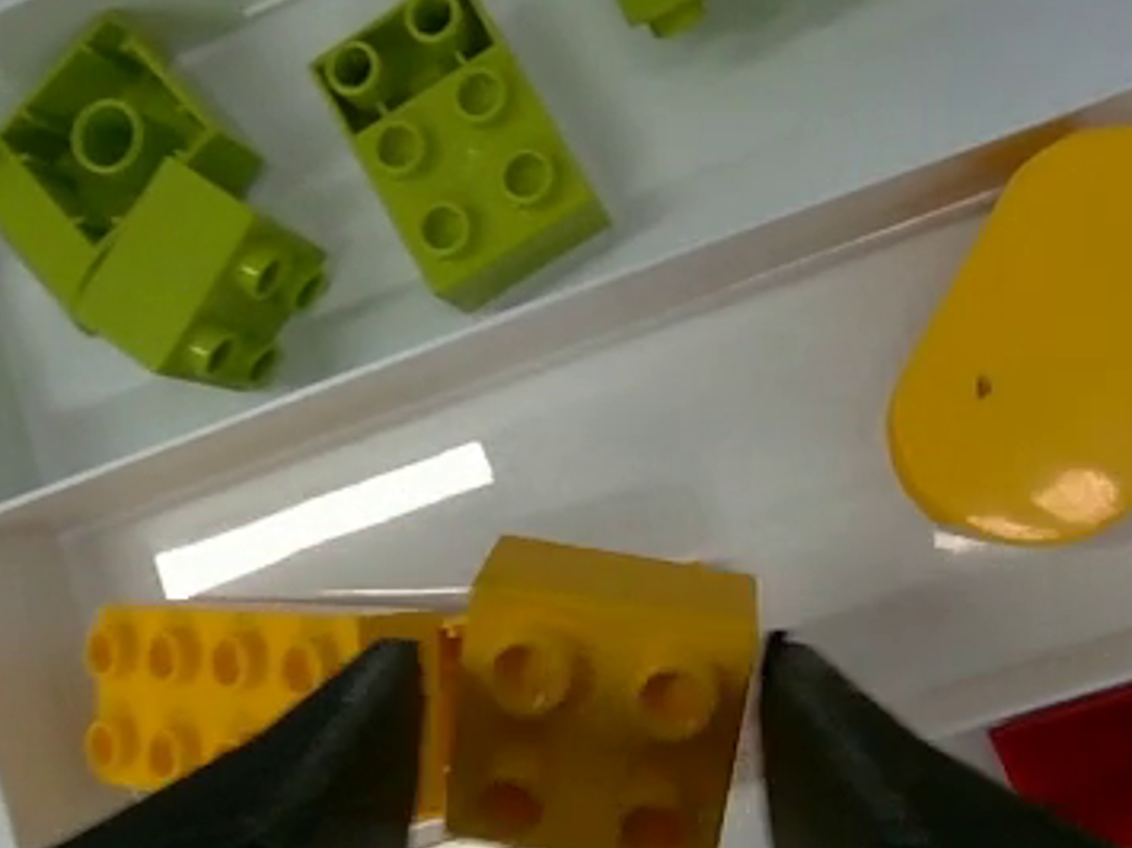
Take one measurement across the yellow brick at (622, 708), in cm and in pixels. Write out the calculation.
Actual span ≈ 3.1 cm
Opposite edges: (459, 681), (739, 728)
Span in pixels = √((739 − 459)² + (728 − 681)²) = 284 px
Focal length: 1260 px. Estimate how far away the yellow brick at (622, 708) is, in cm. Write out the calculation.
Depth = focal length × actual span ÷ span in pixels = 1260 × 3.1 ÷ 284 = 13.8 cm
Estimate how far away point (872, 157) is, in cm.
21.3
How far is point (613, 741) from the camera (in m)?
0.141
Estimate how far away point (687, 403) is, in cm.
21.8
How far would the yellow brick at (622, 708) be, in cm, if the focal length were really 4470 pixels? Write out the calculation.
Depth = focal length × actual span ÷ span in pixels = 4470 × 3.1 ÷ 284 = 48.8 cm
